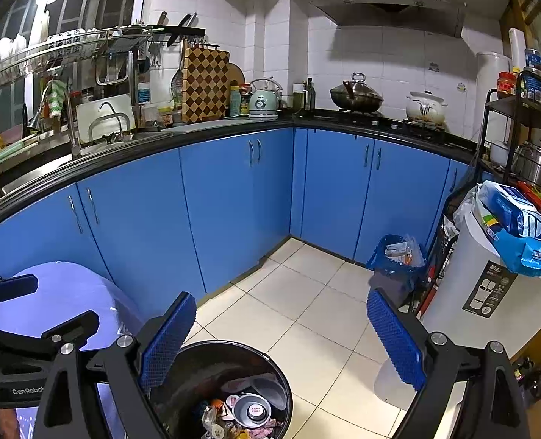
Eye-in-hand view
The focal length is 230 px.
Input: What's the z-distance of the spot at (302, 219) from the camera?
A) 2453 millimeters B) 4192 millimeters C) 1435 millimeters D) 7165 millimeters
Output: C) 1435 millimeters
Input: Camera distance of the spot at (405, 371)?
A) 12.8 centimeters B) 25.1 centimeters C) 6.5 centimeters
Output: C) 6.5 centimeters
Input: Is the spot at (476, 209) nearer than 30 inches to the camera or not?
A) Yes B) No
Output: A) Yes
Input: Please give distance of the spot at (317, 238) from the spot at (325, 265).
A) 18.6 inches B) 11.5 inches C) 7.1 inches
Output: C) 7.1 inches
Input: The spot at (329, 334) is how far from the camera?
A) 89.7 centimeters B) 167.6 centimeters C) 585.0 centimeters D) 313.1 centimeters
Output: A) 89.7 centimeters
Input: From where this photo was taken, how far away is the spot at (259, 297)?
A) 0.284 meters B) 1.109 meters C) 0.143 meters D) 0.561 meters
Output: B) 1.109 meters
